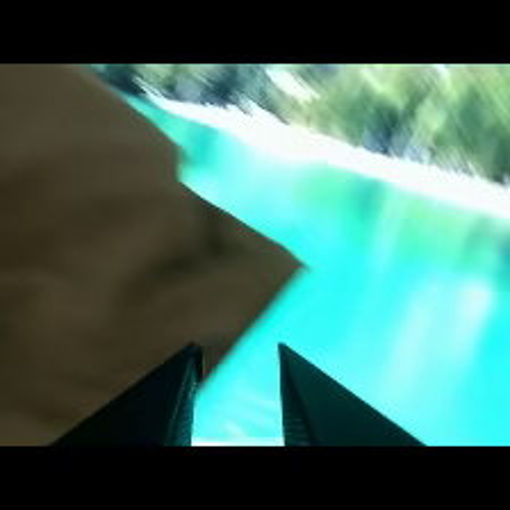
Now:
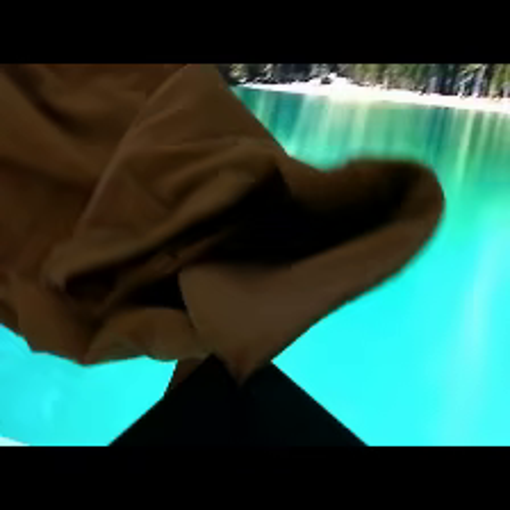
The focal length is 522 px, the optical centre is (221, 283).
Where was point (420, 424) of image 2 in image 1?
out of view
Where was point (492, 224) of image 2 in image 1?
[423, 319]
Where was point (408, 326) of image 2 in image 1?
hidden
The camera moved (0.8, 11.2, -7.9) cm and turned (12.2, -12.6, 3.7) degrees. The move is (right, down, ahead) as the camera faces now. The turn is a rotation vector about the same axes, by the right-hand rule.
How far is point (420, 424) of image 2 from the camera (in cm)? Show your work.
Same point in image 1: out of view, so can't triangulate
Depth by eye ~ 34.1 cm
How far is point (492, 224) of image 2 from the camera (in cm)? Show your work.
Same point in image 1: (423, 319)
Lens distortion: small
With the camera's turn undone = (423, 319) rotated by (-12.2, 12.6, -3.7) degrees = (588, 427)
Disparity in y = 427 - 224 = 203 px
Pixels from centre = 427 - 283 = 144 px
Depth = (focal length * move down - pixels from centre * move ahead) / disparity = (522 * 11.2 - 144 * (-7.9)) / 203 = (5846.4 - (-1137.6)) / 203 = 6984 / 203 = 34.4 cm
